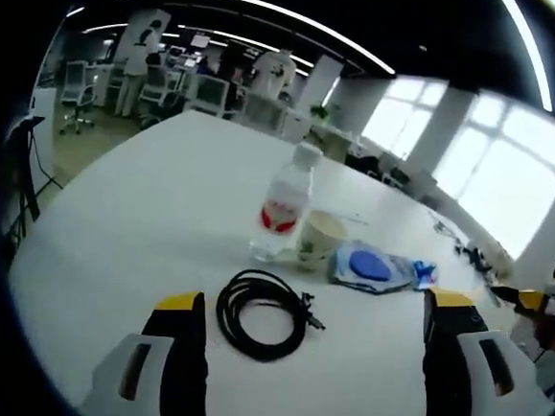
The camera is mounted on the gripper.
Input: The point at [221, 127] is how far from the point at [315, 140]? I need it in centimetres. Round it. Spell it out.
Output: three hundred fifty-seven centimetres
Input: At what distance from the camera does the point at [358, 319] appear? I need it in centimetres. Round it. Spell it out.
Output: twenty-six centimetres
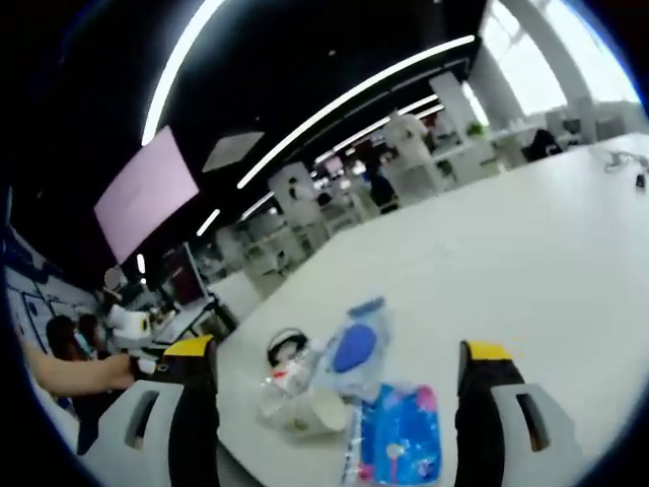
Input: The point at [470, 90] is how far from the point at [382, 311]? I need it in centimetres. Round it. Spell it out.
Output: six hundred five centimetres
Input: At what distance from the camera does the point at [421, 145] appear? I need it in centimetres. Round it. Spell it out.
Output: two hundred thirty-one centimetres
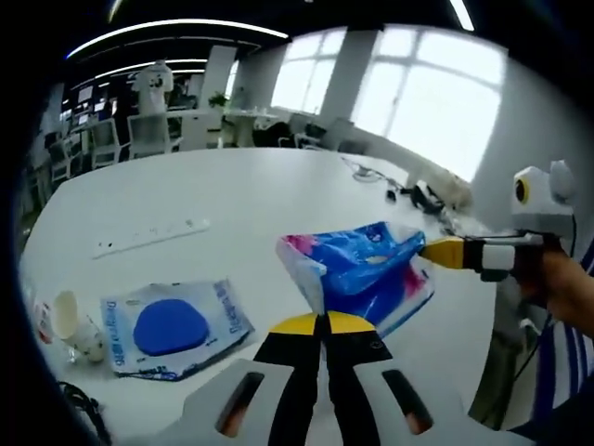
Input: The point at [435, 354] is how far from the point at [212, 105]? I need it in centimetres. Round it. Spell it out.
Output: three hundred seventy-six centimetres
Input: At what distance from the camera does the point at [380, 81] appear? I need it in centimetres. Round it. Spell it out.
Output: one hundred eighty-eight centimetres
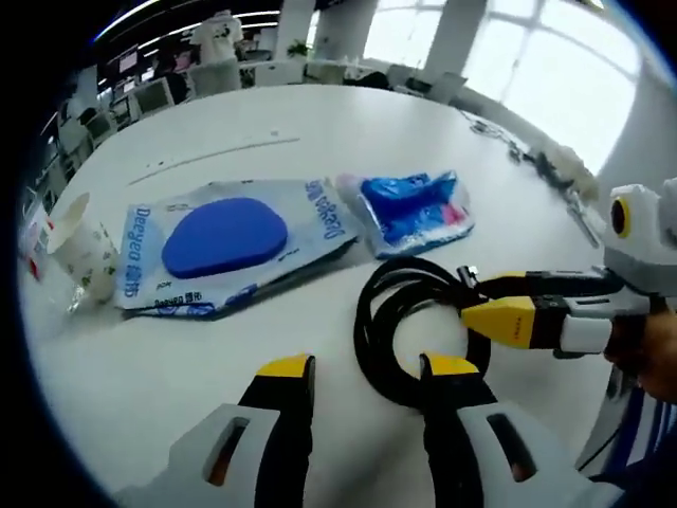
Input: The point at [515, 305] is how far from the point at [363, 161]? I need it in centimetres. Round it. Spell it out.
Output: twenty-six centimetres
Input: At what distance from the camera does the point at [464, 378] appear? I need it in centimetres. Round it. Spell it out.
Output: eight centimetres
